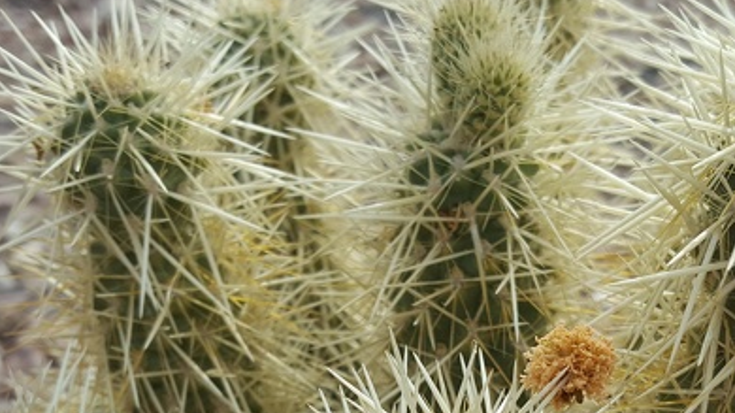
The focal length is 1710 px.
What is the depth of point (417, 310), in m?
0.46
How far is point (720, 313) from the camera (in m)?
0.39
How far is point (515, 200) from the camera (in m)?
0.45
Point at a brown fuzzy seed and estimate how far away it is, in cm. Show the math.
Pixel: (571, 364)
Edges: (526, 370), (617, 359)
Size in pixels = √((617 - 526)² + (370 - 359)²) = 92 px
Physical size ≈ 2.1 cm
Distance from the camera = focal length · physical size / size in pixels = 1710 · 2.1 / 92 = 39.0 cm
